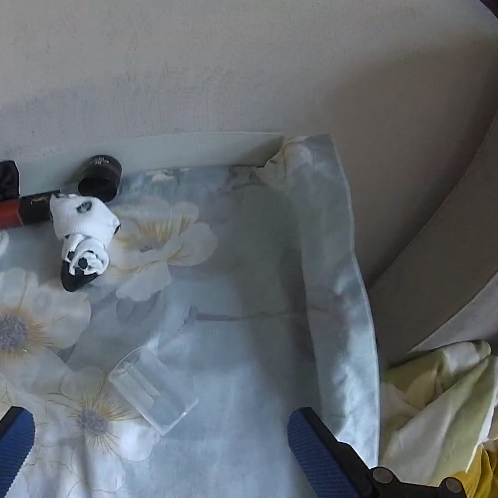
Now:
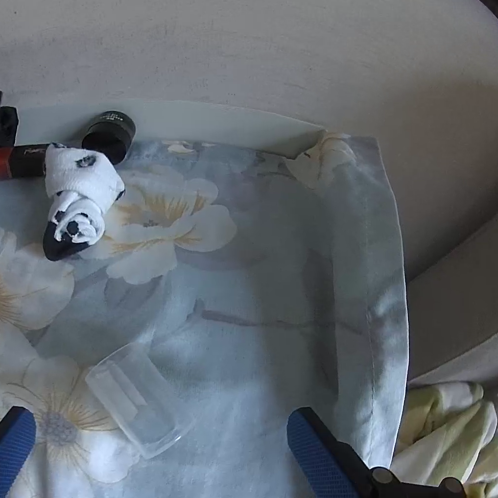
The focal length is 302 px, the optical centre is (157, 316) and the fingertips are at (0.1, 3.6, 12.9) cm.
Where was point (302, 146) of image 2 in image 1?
[268, 154]
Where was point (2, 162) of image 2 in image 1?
[13, 212]
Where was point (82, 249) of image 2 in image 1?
[93, 279]
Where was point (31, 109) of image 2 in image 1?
[28, 162]
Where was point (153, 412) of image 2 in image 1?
[166, 400]
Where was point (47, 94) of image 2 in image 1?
[39, 147]
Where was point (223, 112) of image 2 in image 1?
[193, 139]
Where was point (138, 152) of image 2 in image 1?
[127, 186]
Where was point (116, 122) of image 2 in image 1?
[103, 165]
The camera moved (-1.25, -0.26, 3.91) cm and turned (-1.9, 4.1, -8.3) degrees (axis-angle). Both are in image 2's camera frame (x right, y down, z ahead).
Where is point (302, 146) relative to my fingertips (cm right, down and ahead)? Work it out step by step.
In image 1: (268, 154)
Lens distortion: too large to triangulate
Depth by eye: about 19.2 cm
Right of the camera: about 11.6 cm
Down from the camera: about -13.6 cm
Offset = (right, down, depth) - fingertips = (11.6, -13.6, 19.2) - (0.1, 3.6, 12.9) = (11.5, -17.2, 6.3) cm
Would closing now pinch that exact spot? no
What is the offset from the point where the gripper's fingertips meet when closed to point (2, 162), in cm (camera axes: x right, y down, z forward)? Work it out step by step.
In image 1: (13, 212)
Lens distortion: too large to triangulate
Depth by eye: about 18.7 cm
Right of the camera: about -11.9 cm
Down from the camera: about -11.8 cm
Offset = (right, down, depth) - fingertips = (-11.9, -11.8, 18.7) - (0.1, 3.6, 12.9) = (-12.0, -15.4, 5.8) cm
Would closing now pinch that exact spot? no
